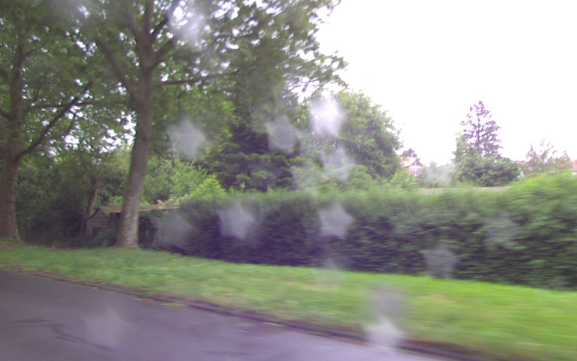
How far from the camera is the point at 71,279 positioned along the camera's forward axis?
12183mm

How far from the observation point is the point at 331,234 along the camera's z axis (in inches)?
670

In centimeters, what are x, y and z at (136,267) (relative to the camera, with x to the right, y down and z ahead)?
(-328, 186, 1187)

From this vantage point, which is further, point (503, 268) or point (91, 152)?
point (91, 152)

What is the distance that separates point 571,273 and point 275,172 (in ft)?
121

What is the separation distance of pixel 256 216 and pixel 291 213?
1.88 meters

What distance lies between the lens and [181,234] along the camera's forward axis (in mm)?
23672

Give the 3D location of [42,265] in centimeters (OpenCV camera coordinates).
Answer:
(-628, 215, 1417)

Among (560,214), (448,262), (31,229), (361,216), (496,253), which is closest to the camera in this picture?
(560,214)

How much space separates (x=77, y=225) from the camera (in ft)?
114

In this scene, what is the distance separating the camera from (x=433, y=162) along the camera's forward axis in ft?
228

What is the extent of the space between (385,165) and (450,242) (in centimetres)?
6599

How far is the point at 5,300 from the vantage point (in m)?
9.51

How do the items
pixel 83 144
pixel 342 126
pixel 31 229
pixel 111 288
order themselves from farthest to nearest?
pixel 342 126 > pixel 83 144 > pixel 31 229 > pixel 111 288

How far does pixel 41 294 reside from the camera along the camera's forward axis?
10.3 meters

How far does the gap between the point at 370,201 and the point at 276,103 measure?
7700 mm

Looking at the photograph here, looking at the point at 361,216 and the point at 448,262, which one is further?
the point at 361,216

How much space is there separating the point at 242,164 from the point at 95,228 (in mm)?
16061

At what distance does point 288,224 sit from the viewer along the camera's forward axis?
61.0ft

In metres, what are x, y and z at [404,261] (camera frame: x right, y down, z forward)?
(3.34, 2.24, 14.91)

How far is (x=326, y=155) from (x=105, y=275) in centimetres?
6249

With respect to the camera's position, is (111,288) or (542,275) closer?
(111,288)

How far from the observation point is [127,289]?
402 inches
